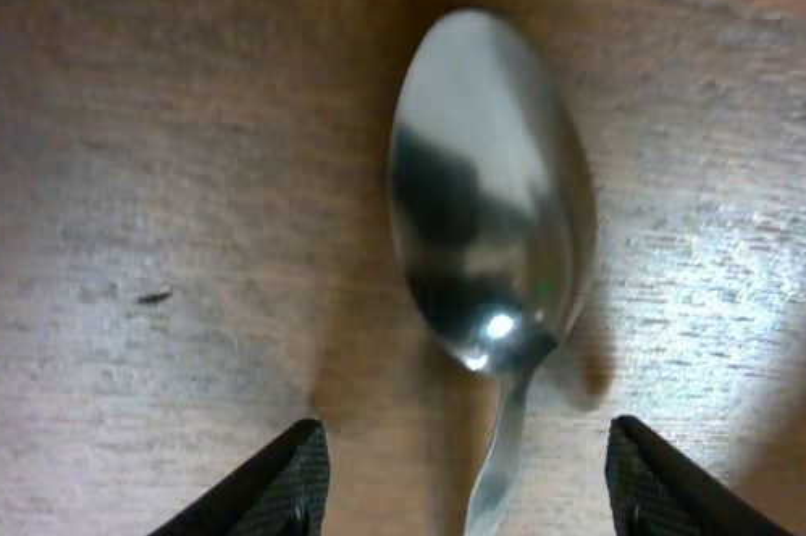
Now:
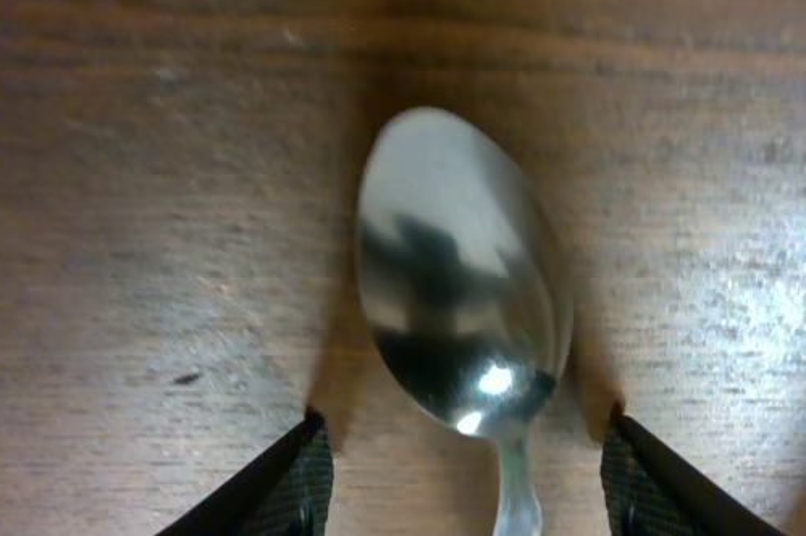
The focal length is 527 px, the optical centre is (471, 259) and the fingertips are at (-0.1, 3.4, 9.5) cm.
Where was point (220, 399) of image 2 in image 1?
[189, 325]
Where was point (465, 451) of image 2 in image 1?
[448, 399]
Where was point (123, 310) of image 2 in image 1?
[87, 212]
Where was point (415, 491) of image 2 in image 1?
[389, 438]
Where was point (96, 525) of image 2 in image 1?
[23, 458]
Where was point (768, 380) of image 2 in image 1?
[753, 346]
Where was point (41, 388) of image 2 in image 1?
out of view
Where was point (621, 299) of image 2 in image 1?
[633, 251]
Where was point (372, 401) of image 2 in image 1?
[358, 338]
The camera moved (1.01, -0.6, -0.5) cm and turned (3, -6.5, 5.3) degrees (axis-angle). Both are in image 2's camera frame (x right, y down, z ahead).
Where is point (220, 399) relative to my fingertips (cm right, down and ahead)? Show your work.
In image 1: (189, 325)
Lens distortion: small
With the camera's turn undone = (189, 325) rotated by (-3, 6.5, -5.3) degrees = (268, 371)
Parallax in x = 268 − 220 = 48 px
Pixels from centre = 268 − 471 = -203 px
Depth = (focal length × move right − pixels from centre × move ahead) ÷ parallax = (527 × 1.01 − (-203) × (-0.5)) ÷ 48 = (532.27 − 101.5) ÷ 48 = 430.77 ÷ 48 = 9.0 cm
Right of the camera = (x − centre x) × depth ÷ focal length = (220 − 471) × 9.0 ÷ 527 = -4.3 cm
Down from the camera = (y − centre y) × depth ÷ focal length = (399 − 259) × 9.0 ÷ 527 = 2.4 cm
Offset = (right, down, depth) − fingertips = (-4.3, 2.4, 9.0) − (-0.1, 3.4, 9.5) = (-4.2, -1.0, -0.5) cm
Between the fingers? maybe
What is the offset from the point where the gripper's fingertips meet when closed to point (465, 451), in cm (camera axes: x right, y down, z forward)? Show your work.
In image 1: (448, 399)
Lens distortion: small
With the camera's turn undone = (448, 399) rotated by (-3, 6.5, -5.3) degrees = (522, 428)
Parallax in x = 522 − 465 = 57 px
Pixels from centre = 522 − 471 = 51 px
Depth = (focal length × move right − pixels from centre × move ahead) ÷ parallax = (527 × 1.01 − 51 × (-0.5)) ÷ 57 = (532.27 − (-25.5)) ÷ 57 = 557.77 ÷ 57 = 9.8 cm
Right of the camera = (x − centre x) × depth ÷ focal length = (465 − 471) × 9.8 ÷ 527 = -0.1 cm
Down from the camera = (y − centre y) × depth ÷ focal length = (451 − 259) × 9.8 ÷ 527 = 3.6 cm
Offset = (right, down, depth) − fingertips = (-0.1, 3.6, 9.8) − (-0.1, 3.4, 9.5) = (0.0, 0.2, 0.3) cm
Between the fingers? yes
